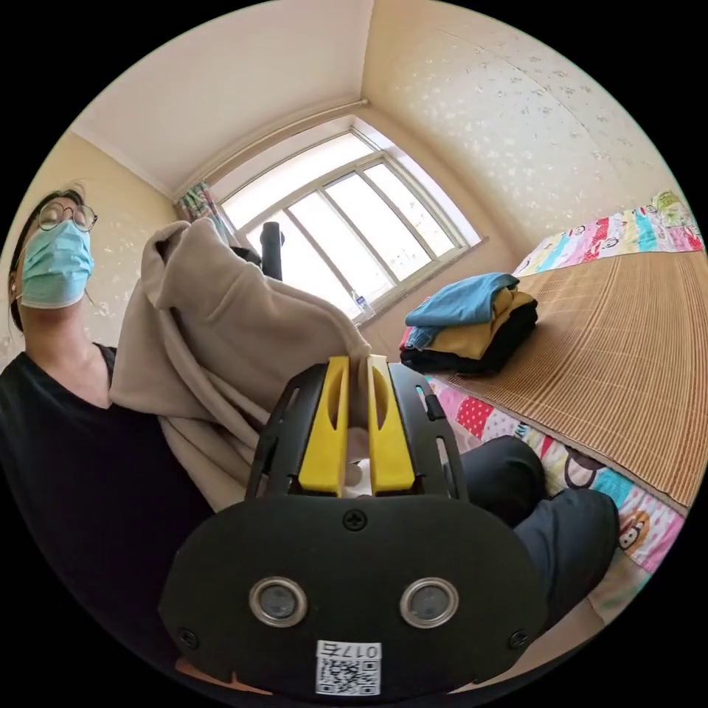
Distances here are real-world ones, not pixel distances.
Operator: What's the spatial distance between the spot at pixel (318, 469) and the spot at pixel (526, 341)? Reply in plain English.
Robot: roughly 70 cm
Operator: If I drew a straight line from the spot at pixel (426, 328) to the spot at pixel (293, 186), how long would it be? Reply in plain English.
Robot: Close to 216 cm.
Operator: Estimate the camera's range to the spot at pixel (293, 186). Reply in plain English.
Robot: Around 163 cm.
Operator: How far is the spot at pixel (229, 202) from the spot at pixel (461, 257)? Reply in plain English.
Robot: Around 243 cm.
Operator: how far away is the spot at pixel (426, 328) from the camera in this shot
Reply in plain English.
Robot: It's roughly 59 cm from the lens.
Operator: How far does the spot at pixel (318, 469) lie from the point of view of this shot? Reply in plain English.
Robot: About 6 cm from the camera.
